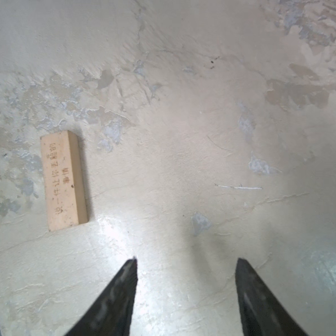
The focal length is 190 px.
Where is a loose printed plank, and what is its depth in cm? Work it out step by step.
Location: (63, 180)
Endpoints: (56, 132), (68, 227)
Apparent size = sqrt((68 - 56)^2 + (227 - 132)^2) = 96 px
True size ≈ 7.4 cm
Distance = focal length * true size / apparent size = 190 * 7.4 / 96 = 14.6 cm
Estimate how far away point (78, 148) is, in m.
0.17
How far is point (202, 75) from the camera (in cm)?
18.2
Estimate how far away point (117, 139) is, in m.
0.17
